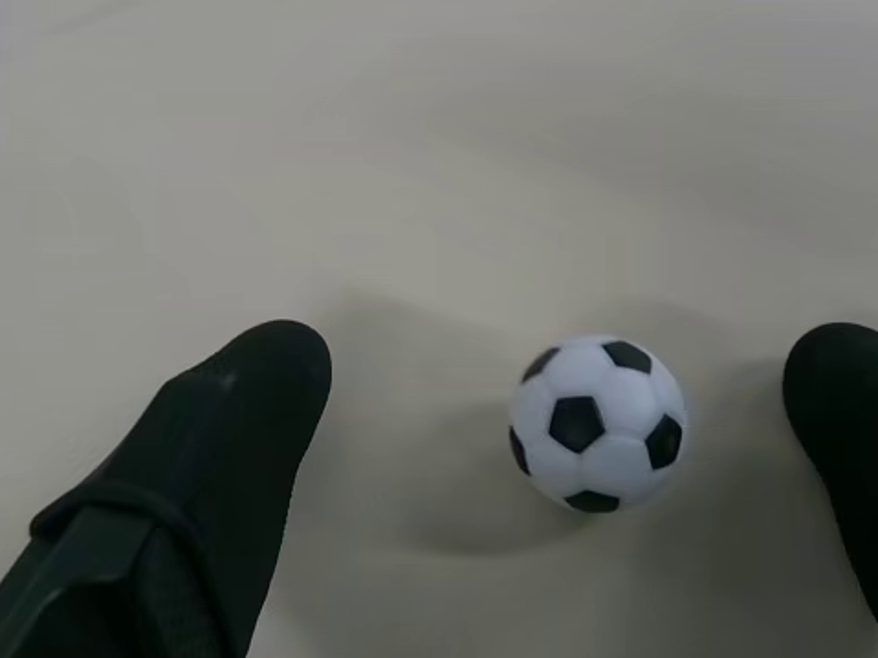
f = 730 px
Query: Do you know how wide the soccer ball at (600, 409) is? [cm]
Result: ~2.0 centimetres.
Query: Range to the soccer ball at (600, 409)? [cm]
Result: ~8.2 centimetres.
